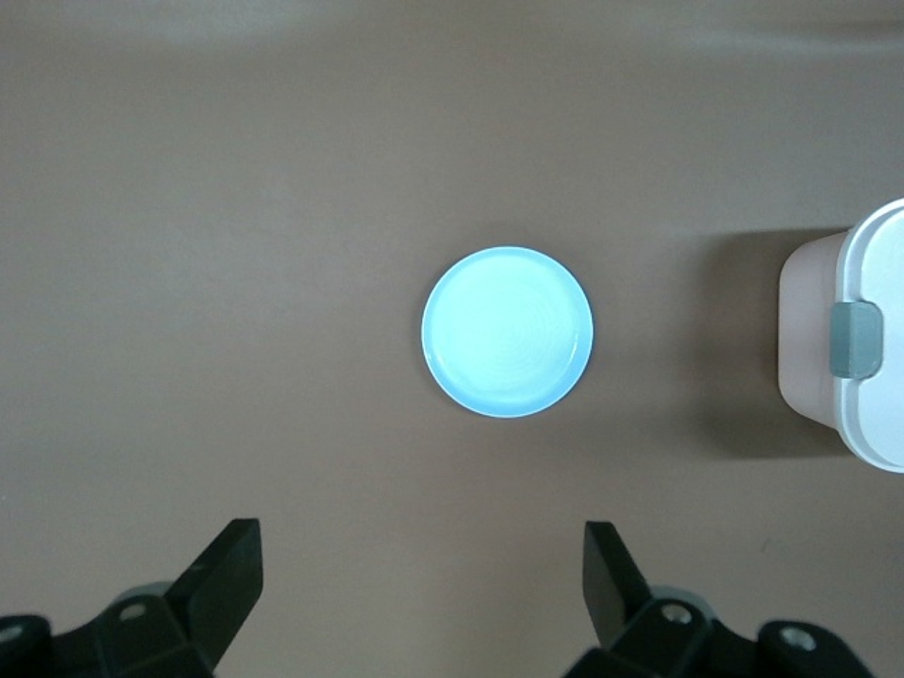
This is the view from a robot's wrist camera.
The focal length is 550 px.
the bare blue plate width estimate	7.4 inches.
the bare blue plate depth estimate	23.9 inches.
